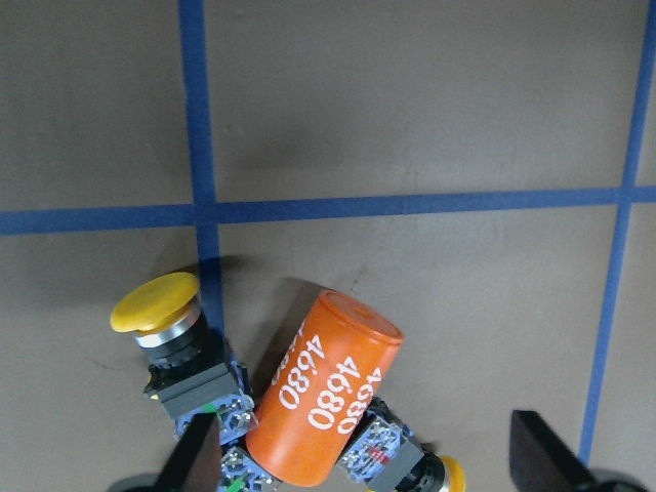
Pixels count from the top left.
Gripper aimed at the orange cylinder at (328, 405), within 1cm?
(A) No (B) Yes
A
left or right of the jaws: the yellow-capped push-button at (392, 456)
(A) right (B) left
A
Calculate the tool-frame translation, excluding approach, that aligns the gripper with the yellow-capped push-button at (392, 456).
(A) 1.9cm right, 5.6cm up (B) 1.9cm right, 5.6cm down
B
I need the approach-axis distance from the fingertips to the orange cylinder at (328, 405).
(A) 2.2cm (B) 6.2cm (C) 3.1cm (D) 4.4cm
D
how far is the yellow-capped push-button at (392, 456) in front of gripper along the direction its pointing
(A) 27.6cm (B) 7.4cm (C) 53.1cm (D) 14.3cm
B
